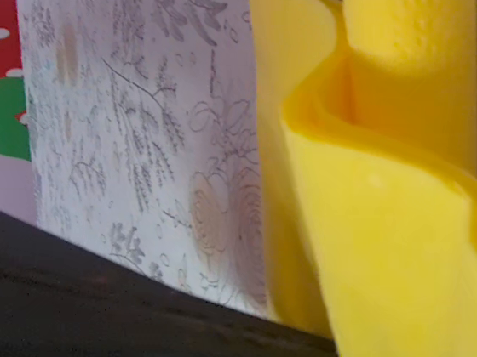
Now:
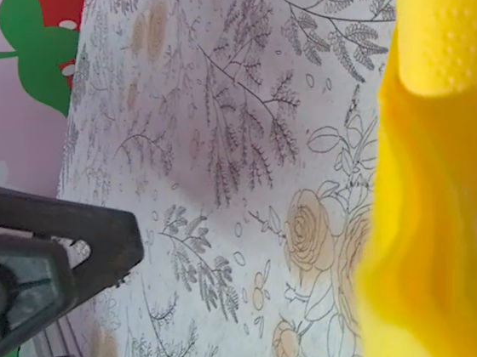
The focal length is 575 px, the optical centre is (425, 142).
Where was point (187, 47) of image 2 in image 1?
[94, 61]
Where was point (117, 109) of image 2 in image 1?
[60, 143]
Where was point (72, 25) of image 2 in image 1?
[18, 72]
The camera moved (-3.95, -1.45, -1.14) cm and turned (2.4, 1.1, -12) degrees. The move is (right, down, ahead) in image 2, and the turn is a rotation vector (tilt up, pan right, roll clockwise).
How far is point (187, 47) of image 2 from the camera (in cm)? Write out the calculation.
Same point in image 1: (94, 61)
Lens distortion: small, but non-square pixels can throw off triangulation
Depth ≈ 31.0 cm
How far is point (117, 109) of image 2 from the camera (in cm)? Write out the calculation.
Same point in image 1: (60, 143)
Lens distortion: small
Corrected for the turn = (60, 143) rotated by (-2.4, -1.1, 12) degrees = (50, 89)
Disparity in x = 50 − 117 = -67 px
Pixels from centre = 50 − 425 = -375 px
Depth = (focal length × move right − pixels from centre × move ahead) ÷ disparity = (575 × (-3.95) − (-375) × (-1.14)) ÷ (-67) = (-2271.25 − 427.5) ÷ (-67) = -2698.75 ÷ (-67) = 40.3 cm
